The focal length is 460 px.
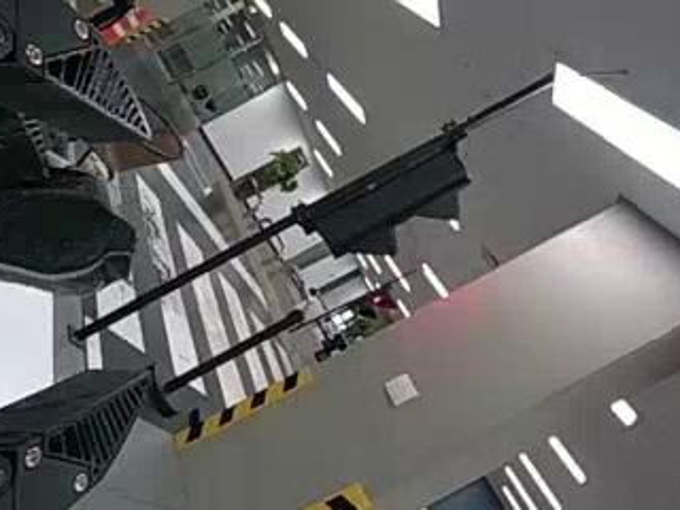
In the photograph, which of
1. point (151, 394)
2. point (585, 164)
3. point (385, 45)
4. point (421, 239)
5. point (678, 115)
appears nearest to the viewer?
point (678, 115)

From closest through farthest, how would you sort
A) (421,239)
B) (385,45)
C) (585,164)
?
1. (585,164)
2. (385,45)
3. (421,239)

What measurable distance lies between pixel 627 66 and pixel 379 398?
1913 mm

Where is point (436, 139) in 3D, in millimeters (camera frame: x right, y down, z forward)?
(426, -515, 2073)

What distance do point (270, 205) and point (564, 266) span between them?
668.6cm

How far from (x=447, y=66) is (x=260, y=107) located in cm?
475.9

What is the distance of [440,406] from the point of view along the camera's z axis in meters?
2.142

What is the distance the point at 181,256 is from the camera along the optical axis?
14.421 feet

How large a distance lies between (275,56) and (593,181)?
6.905 meters

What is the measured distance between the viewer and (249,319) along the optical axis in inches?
228.25

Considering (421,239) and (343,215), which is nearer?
(343,215)

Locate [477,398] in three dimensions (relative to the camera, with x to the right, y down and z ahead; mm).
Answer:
(616, 650, 2123)

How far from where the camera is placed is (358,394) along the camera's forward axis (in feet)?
7.480

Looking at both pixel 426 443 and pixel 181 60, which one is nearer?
pixel 426 443

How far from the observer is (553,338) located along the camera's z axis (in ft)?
7.200

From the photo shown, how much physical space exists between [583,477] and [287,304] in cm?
536.9

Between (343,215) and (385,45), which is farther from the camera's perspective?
(385,45)

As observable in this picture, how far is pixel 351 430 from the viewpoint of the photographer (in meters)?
2.183

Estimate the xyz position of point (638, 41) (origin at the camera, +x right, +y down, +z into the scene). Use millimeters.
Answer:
(1277, -918, 2037)

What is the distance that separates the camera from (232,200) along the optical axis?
27.623 feet

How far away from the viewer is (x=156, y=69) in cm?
853.7

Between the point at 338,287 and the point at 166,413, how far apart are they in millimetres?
6815

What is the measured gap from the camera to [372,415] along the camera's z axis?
7.216 feet
